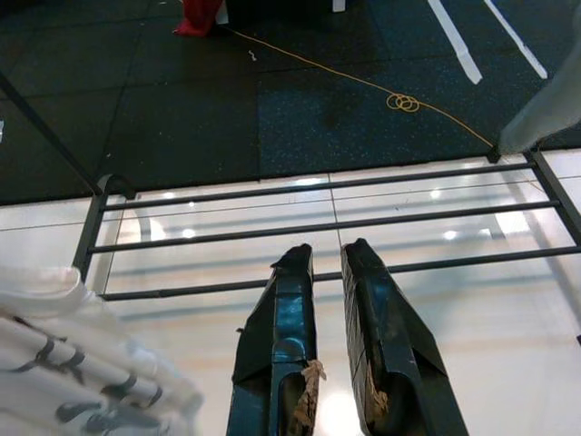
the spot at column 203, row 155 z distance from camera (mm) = 1006
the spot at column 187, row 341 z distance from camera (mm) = 737
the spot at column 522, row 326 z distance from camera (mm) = 714
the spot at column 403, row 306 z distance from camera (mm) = 75
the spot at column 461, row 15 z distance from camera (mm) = 1288
